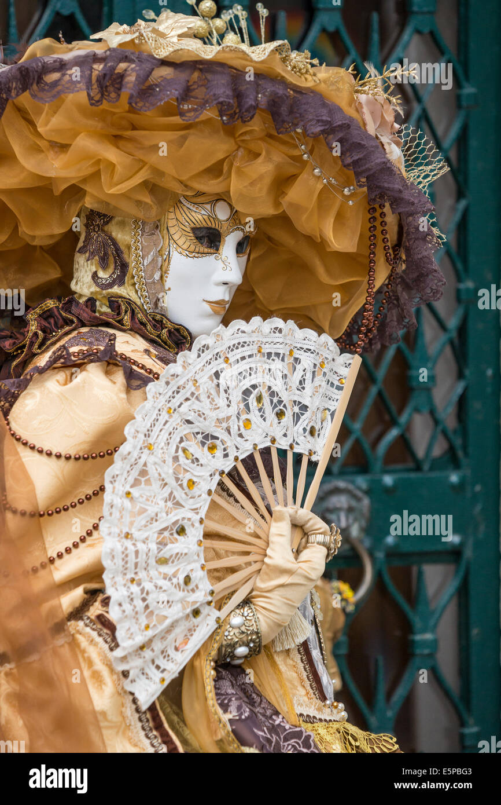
If I'm looking through this camera, how far away is the cream glove at pixel x=287, y=571?
[1] 2.9 m [2] 0.7 m [3] 1.4 m
Answer: [3] 1.4 m
Estimate the camera's range to the fan handle at pixel x=329, y=442.
[1] 2.6 m [2] 1.5 m [3] 0.8 m
Answer: [2] 1.5 m
What distance is there between the venetian mask at pixel x=203, y=261 and the fan handle at pixel x=329, y=442?
[1] 0.4 m [2] 0.3 m [3] 0.5 m [4] 0.2 m
Answer: [2] 0.3 m
Is pixel x=106, y=202 more than 2.2 m from where the picture was taken?
[1] No [2] Yes
Answer: [1] No
Report the depth value at the white lace fan at pixel x=190, y=469.
[1] 2.1 m [2] 4.9 m [3] 1.3 m [4] 3.2 m
Answer: [3] 1.3 m
the depth at the venetian mask at pixel x=203, y=261?
[1] 1.5 m [2] 0.8 m
Answer: [1] 1.5 m
Let me know whether pixel x=158, y=498 is farther from the camera than 3 m.
[1] No [2] Yes
Answer: [1] No
